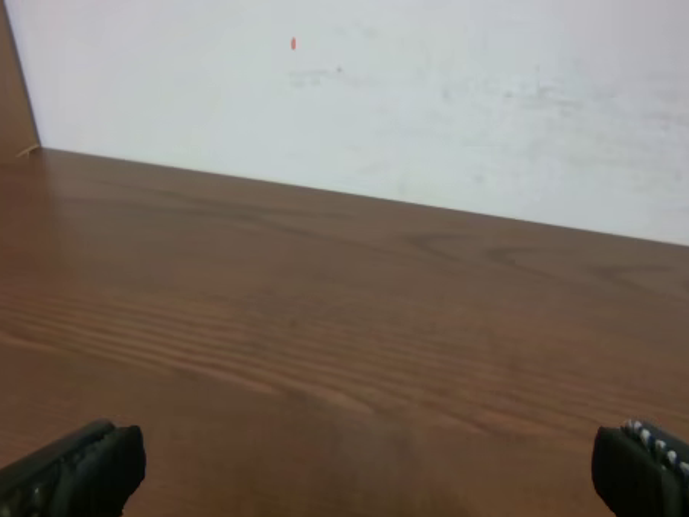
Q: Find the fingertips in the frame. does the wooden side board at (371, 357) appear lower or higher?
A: higher
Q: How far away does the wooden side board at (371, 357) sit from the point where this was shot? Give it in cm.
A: 36.7
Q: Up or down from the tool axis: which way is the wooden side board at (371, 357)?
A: down
